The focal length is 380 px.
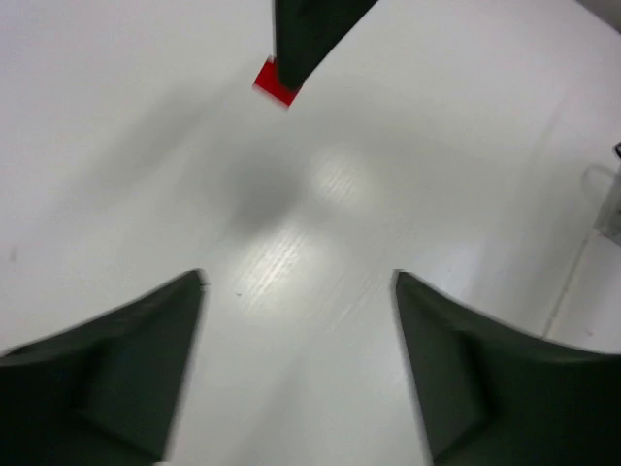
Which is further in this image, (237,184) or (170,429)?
(237,184)

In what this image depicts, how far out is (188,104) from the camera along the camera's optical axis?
40.1 cm

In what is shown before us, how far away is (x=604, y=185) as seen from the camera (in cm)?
47.9

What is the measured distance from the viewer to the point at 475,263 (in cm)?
41.4

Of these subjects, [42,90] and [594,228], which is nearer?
[42,90]

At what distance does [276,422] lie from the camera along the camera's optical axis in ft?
1.093

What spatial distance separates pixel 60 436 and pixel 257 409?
29.3 cm

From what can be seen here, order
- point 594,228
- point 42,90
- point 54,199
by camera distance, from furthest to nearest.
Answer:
point 594,228
point 42,90
point 54,199

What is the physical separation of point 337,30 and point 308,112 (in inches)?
9.31

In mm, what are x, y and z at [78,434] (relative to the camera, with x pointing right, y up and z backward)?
(-44, -38, -70)

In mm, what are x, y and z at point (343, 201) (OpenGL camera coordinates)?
(30, 34, -404)

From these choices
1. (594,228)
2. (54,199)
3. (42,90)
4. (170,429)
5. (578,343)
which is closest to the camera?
(170,429)

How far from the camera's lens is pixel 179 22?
0.427 meters

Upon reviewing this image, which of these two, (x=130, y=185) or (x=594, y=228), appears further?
(x=594, y=228)

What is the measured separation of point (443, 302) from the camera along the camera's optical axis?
0.351ft

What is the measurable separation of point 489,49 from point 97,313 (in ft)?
1.838

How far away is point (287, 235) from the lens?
38.3 centimetres

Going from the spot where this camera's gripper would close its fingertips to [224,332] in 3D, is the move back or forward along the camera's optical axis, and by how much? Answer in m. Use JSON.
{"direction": "forward", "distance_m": 0.197}

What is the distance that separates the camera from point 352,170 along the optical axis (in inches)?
16.41

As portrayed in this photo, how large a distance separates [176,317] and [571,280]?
457mm

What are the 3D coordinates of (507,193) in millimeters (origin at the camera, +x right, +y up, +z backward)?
(229, 47, -448)

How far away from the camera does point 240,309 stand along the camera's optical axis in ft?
1.163

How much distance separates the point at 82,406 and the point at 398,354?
33.5 cm

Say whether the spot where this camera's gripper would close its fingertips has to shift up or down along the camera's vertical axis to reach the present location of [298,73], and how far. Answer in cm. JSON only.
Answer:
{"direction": "up", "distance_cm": 10.4}

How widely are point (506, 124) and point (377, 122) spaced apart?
0.172 meters

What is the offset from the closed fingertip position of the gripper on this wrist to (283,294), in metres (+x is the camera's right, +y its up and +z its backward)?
(-0.023, -0.040, -0.217)

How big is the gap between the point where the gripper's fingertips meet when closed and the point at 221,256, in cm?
23.1
